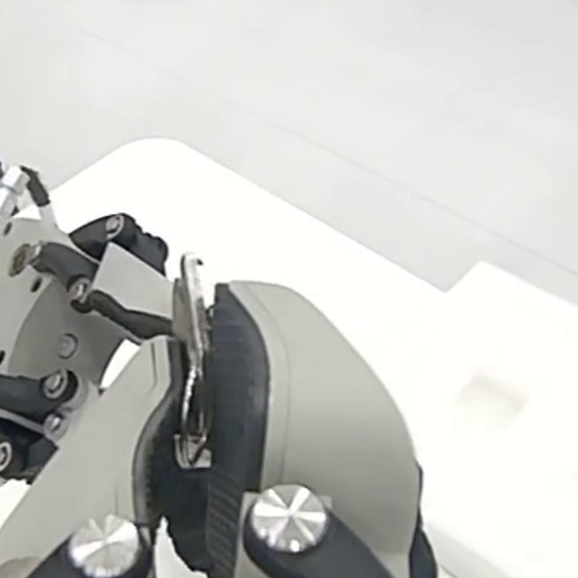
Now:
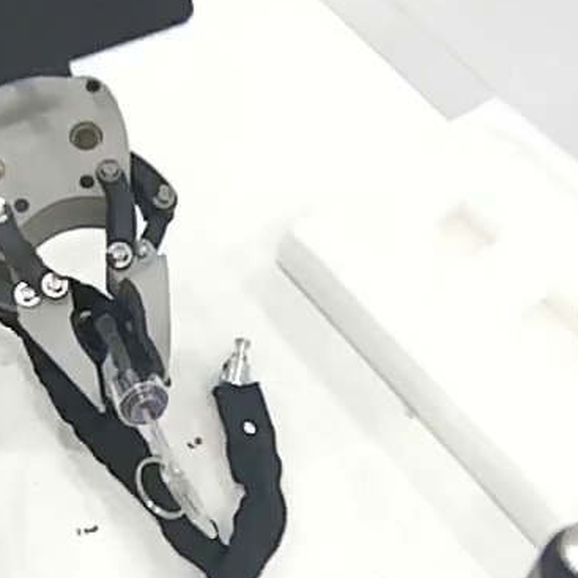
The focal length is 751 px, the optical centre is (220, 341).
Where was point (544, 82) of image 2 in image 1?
[502, 195]
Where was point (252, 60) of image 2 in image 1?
[236, 272]
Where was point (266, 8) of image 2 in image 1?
[237, 219]
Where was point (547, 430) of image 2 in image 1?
out of view
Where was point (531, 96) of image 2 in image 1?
[494, 211]
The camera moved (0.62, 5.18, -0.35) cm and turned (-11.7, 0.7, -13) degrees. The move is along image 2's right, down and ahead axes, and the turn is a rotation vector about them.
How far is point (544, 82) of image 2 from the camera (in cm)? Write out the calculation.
Same point in image 1: (502, 195)
Lens distortion: too large to triangulate
Estimated depth ~ 154.0 cm
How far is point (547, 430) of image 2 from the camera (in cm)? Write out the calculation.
Same point in image 1: out of view, so can't triangulate
Estimated depth ~ 43.5 cm
